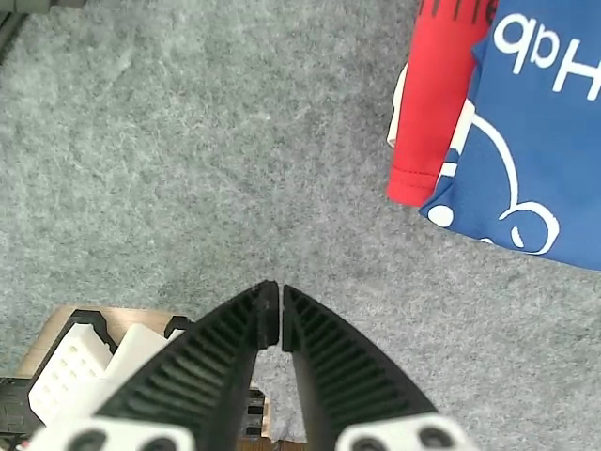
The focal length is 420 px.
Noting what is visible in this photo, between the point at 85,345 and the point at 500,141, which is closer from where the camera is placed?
the point at 500,141

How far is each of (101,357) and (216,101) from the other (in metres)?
0.158

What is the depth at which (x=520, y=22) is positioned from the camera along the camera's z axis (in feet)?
0.499

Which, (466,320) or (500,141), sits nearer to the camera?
(500,141)

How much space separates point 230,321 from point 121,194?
140mm

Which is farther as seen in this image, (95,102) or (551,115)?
(95,102)

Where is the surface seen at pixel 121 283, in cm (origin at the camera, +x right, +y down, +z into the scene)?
(-10.5, 3.2, 23.7)

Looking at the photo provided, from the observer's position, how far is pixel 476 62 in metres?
0.168

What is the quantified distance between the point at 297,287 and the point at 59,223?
0.131 metres

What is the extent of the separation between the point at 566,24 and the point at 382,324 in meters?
0.176

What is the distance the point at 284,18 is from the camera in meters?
0.194

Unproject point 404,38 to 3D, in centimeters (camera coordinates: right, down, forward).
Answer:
(4.4, -8.8, 20.0)

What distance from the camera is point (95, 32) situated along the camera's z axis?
192mm

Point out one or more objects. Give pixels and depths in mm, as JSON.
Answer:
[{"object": "blue shirt", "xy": [540, 141], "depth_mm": 163}, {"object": "red shirt", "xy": [434, 104], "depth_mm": 178}]

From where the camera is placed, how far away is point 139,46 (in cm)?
19.5

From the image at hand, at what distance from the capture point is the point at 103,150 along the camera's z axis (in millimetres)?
211

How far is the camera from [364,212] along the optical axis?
0.757ft

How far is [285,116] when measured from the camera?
0.210 metres
